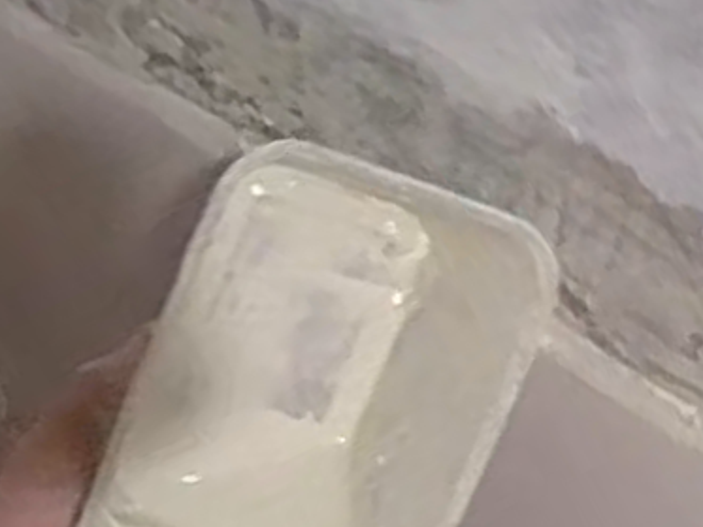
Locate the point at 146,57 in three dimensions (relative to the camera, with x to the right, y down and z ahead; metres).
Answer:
(-0.090, -0.091, 0.605)

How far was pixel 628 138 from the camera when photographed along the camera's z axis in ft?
1.466

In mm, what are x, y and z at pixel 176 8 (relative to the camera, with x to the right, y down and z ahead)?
(-72, -106, 567)

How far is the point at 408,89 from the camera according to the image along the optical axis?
0.505 m

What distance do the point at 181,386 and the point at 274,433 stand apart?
0.131 ft

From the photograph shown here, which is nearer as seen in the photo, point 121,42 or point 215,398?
point 215,398

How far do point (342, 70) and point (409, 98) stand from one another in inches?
1.27

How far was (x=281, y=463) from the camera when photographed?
0.508 meters

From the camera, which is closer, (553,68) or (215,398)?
(553,68)

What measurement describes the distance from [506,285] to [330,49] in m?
0.126

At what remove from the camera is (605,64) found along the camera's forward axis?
435 millimetres

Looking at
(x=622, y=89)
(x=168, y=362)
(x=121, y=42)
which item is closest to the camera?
(x=622, y=89)

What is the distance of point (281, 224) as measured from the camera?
48.8 cm

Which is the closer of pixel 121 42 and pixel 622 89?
pixel 622 89

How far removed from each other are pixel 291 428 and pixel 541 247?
0.431 ft

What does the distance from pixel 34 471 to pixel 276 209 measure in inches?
4.83

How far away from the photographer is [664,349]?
20.24 inches

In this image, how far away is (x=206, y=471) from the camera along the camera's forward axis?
0.503 m

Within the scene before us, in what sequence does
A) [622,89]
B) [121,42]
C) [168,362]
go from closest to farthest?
[622,89], [168,362], [121,42]

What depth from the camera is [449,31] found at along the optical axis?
1.541 ft

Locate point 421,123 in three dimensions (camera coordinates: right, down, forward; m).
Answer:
(0.027, -0.053, 0.515)

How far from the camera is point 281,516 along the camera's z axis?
19.72 inches

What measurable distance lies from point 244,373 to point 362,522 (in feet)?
0.227
